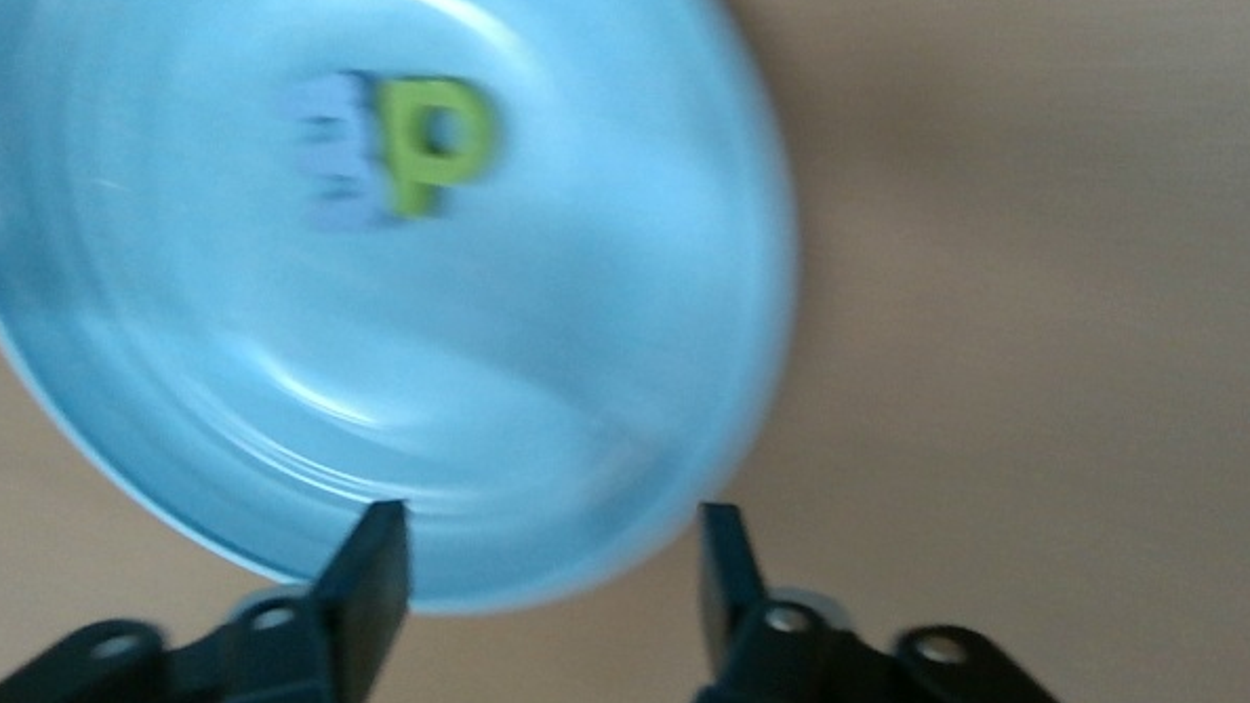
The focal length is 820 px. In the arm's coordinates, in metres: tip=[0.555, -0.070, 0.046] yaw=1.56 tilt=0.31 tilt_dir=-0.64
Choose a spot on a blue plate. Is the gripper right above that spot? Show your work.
Blue plate: at (617, 26)
Where the gripper would land: (590, 463)
Offset right in the picture: about 0.009 m
Offset up in the picture: about 0.103 m
Picture right, in the arm's axes = (cos(yaw), sin(yaw)) = (cos(1.56), sin(1.56)) = (0.011, 1.000)
Picture up, in the arm's axes = (-sin(yaw), cos(yaw)) = (-1.000, 0.011)
Move = offset right * picture right + offset up * picture up = 0.009 * (0.011, 1.000) + 0.103 * (-1.000, 0.011) = (-0.103, 0.010) m
Target = tip + move = (0.555, -0.070) + (-0.103, 0.010) = (0.452, -0.060) m
Length of the move = sqrt((-0.103)^2 + 0.010^2) = 0.103 m
Lined up (within 0.02 m)? 0.103 >= 0.02, so no
